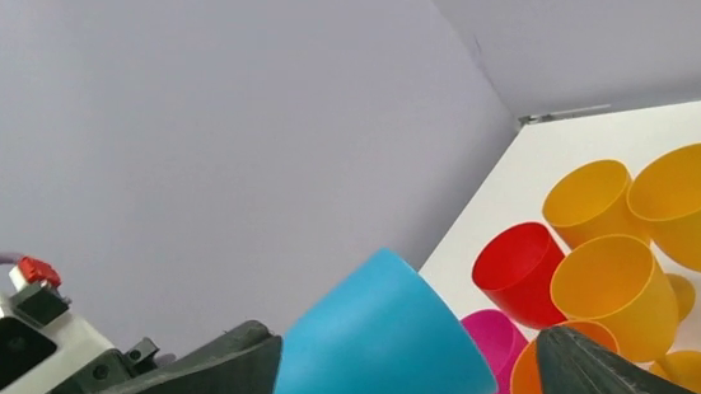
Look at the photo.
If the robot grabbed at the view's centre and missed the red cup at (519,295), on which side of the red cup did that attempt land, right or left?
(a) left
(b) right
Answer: (a)
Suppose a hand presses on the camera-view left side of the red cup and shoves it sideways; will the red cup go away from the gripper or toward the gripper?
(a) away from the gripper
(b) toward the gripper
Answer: (a)
